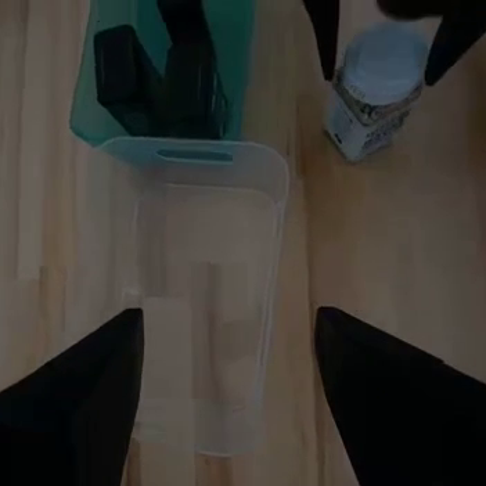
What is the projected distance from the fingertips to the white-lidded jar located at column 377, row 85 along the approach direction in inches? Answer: Only counting the approach direction, the white-lidded jar located at column 377, row 85 is forward of the fingertip plane by 6.9 inches.
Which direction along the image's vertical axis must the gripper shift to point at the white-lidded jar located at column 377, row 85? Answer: Judging by the wrist camera, the tool tip reaches alignment with the white-lidded jar located at column 377, row 85 by moving up.
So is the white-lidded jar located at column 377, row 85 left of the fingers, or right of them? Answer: In this image, the white-lidded jar located at column 377, row 85 sits on the gripper's right.
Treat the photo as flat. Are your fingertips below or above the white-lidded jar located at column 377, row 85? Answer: In the photo, the fingertips are below the white-lidded jar located at column 377, row 85.
